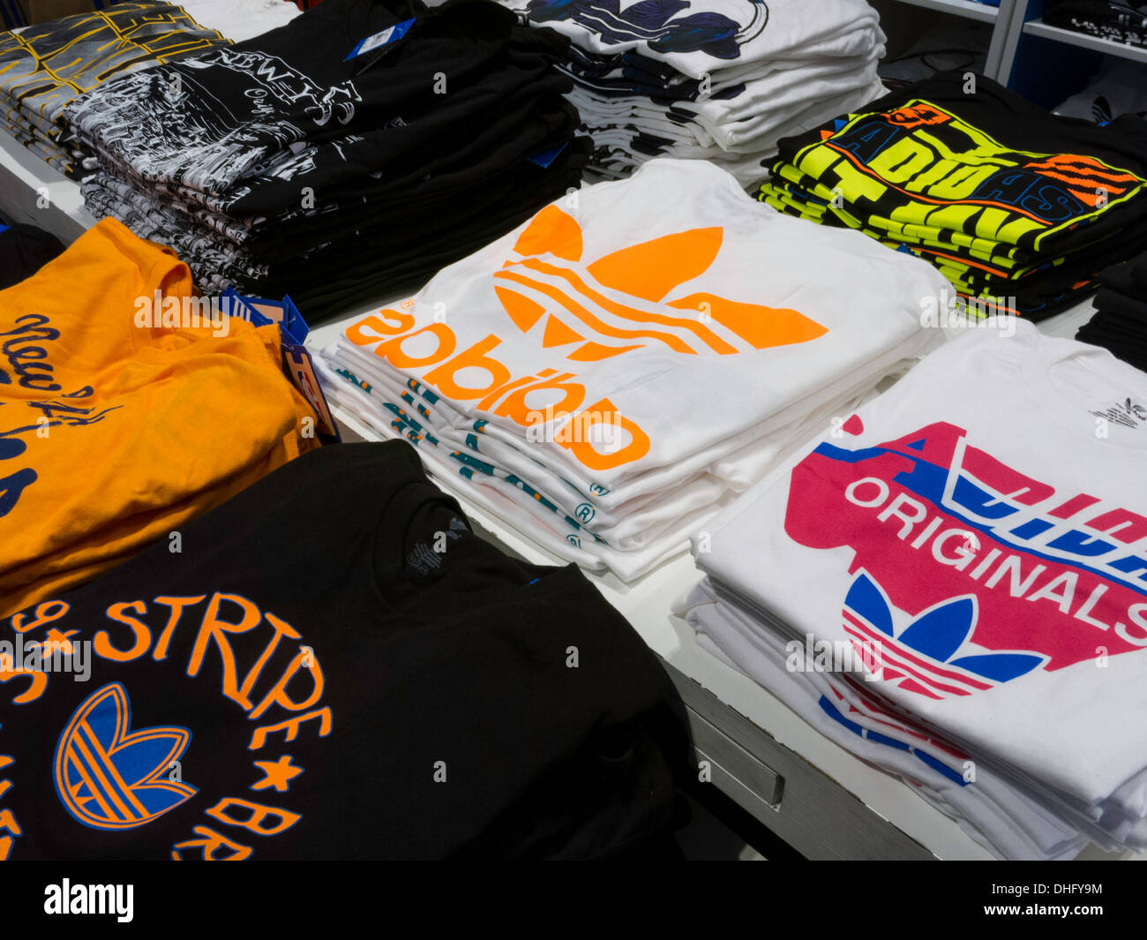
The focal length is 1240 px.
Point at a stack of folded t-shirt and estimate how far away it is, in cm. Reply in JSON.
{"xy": [631, 358], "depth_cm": 76.6}
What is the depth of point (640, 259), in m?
0.851
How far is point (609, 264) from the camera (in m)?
0.852
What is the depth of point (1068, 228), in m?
0.846
